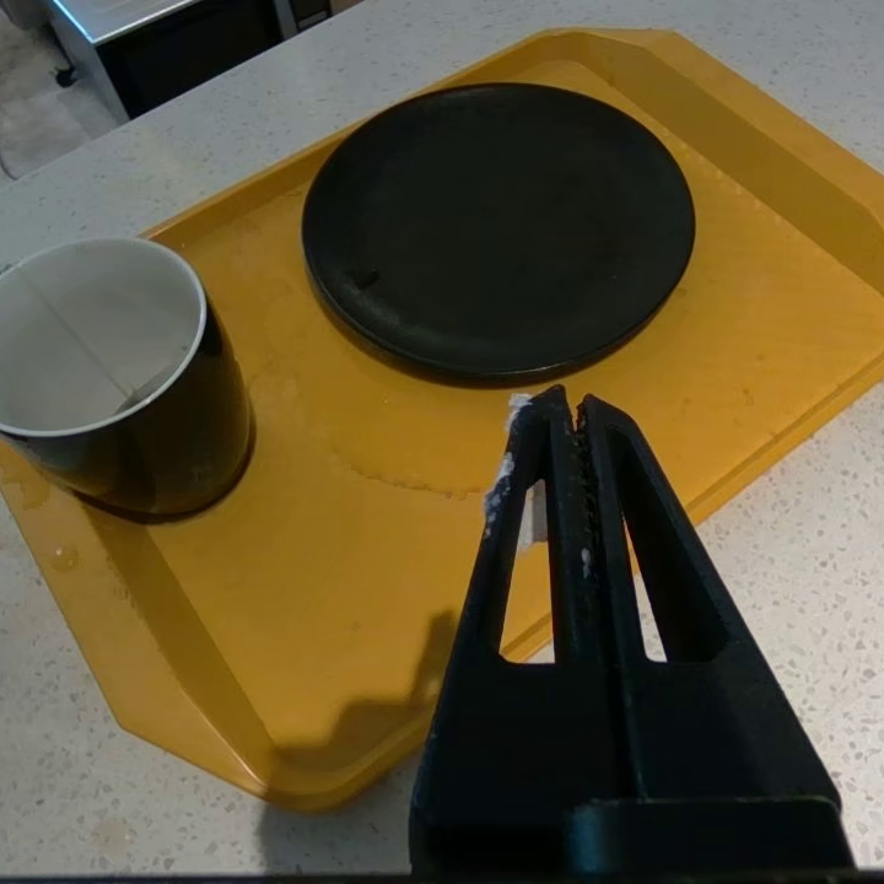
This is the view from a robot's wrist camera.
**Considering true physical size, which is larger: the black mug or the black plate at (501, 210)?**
black plate

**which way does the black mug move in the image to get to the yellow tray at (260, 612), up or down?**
down

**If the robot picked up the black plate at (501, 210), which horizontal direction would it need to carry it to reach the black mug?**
left

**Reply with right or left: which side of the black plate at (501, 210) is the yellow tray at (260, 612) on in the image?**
left

